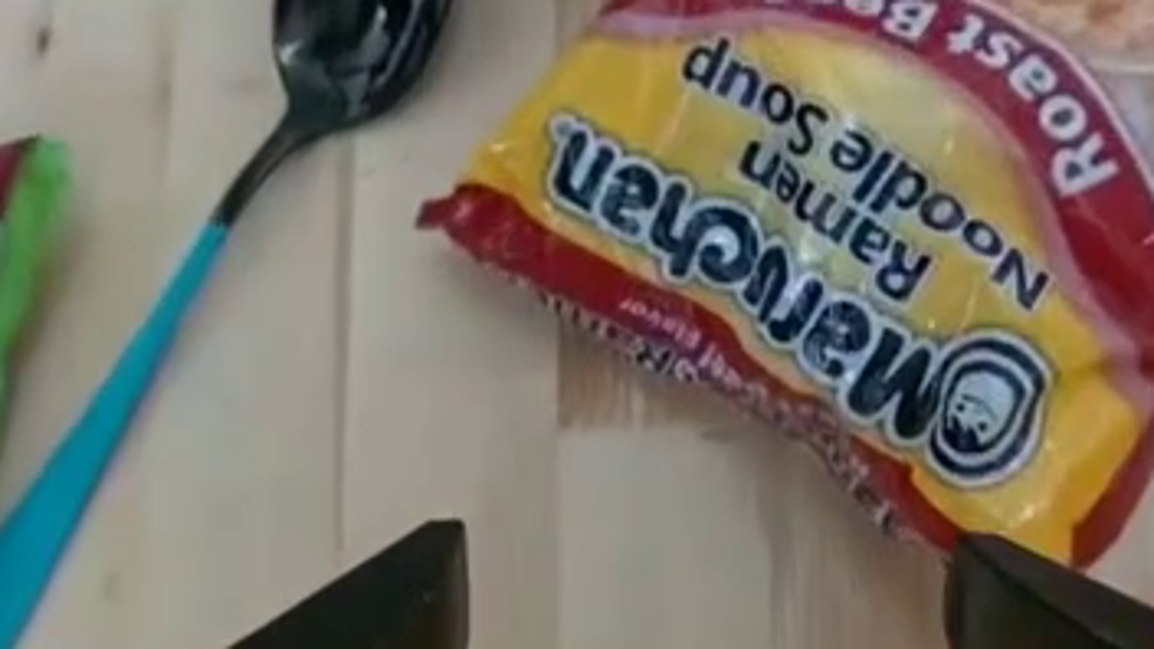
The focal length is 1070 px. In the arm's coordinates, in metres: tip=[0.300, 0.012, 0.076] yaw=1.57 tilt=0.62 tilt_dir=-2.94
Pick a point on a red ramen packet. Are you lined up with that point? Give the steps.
Red ramen packet: pixel (876, 290)
Going straight down, the gripper lands at: (744, 609)
Offset right in the image ≈ 0.023 m
Offset up in the image ≈ 0.046 m
Image right, in the arm's axes = (cos(yaw), sin(yaw)) = (cos(1.57), sin(1.57)) = (0.001, 1.000)
Image up, in the arm's axes = (-sin(yaw), cos(yaw)) = (-1.000, 0.001)
Move = offset right × image right + offset up × image up = 0.023 × (0.001, 1.000) + 0.046 × (-1.000, 0.001) = (-0.046, 0.023) m
Target = tip + move = (0.300, 0.012) + (-0.046, 0.023) = (0.254, 0.035) m
Distance to move = √((-0.046)² + 0.023²) = 0.051 m
Lined up (within 0.02 m)? 0.051 ≥ 0.02, so no
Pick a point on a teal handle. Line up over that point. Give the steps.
Teal handle: pixel (218, 224)
Going straight down, the gripper lands at: (744, 609)
Offset right in the image ≈ -0.108 m
Offset up in the image ≈ 0.081 m
Image right, in the arm's axes = (cos(yaw), sin(yaw)) = (cos(1.57), sin(1.57)) = (0.001, 1.000)
Image up, in the arm's axes = (-sin(yaw), cos(yaw)) = (-1.000, 0.001)
Move = offset right × image right + offset up × image up = -0.108 × (0.001, 1.000) + 0.081 × (-1.000, 0.001) = (-0.081, -0.108) m
Target = tip + move = (0.300, 0.012) + (-0.081, -0.108) = (0.219, -0.096) m
Distance to move = √((-0.081)² + (-0.108)²) = 0.135 m
Lined up to begin with (within 0.02 m)? 0.135 ≥ 0.02, so no
